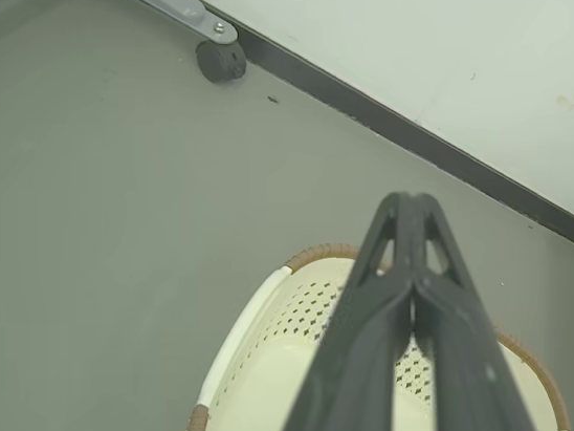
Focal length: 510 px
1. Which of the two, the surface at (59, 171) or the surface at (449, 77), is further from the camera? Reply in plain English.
Probably the surface at (449, 77).
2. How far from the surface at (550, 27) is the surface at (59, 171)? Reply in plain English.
Straight line: 595 millimetres.
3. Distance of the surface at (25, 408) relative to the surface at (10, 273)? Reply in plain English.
Best guess: 124 millimetres.
